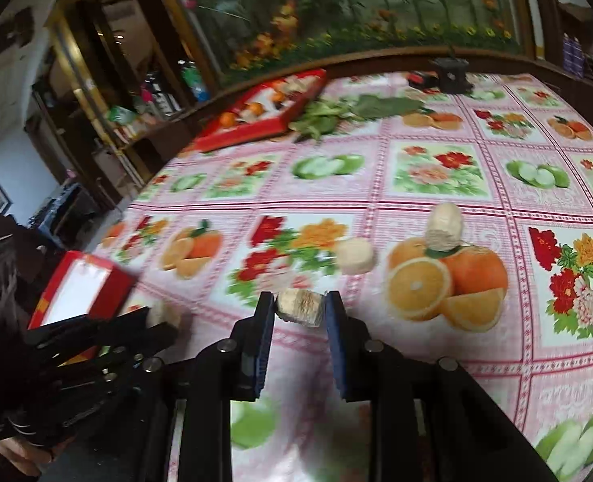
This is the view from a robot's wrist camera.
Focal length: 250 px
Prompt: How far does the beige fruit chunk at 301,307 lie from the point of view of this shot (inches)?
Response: 5 inches.

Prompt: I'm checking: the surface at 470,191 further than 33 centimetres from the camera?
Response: No.

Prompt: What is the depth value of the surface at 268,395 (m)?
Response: 0.13 metres.

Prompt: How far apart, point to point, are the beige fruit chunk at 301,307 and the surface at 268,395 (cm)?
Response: 6 centimetres.

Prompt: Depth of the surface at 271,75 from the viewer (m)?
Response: 1.06 metres.

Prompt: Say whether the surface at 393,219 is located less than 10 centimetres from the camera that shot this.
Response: No.

